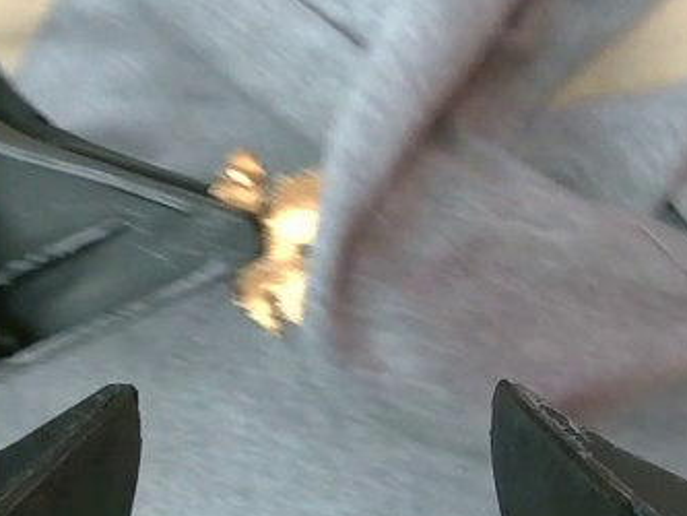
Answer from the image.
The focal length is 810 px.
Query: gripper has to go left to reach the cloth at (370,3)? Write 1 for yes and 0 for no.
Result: 0
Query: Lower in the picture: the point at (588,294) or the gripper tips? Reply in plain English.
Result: The gripper tips are lower in the picture.
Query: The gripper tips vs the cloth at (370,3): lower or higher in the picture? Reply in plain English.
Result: In the picture, the gripper tips appear lower than the cloth at (370,3).
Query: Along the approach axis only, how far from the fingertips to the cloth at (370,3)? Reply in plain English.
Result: Looking down the gripper's axis, the fingertips are behind the cloth at (370,3) by 17 centimetres.
